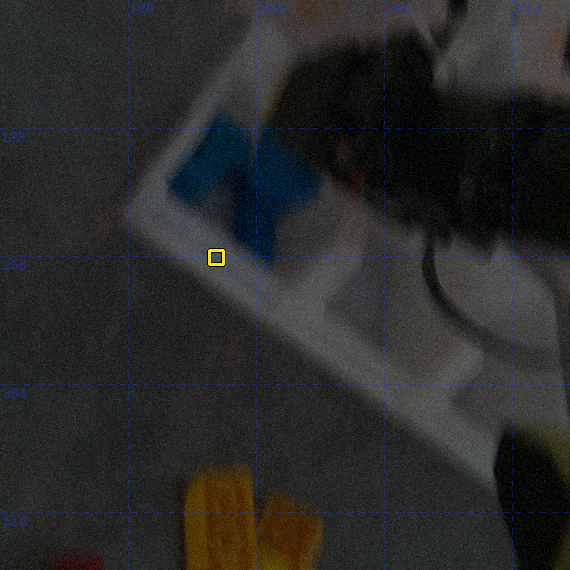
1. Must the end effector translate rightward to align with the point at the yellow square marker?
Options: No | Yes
No
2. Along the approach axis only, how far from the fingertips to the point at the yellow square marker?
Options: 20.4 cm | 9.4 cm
20.4 cm
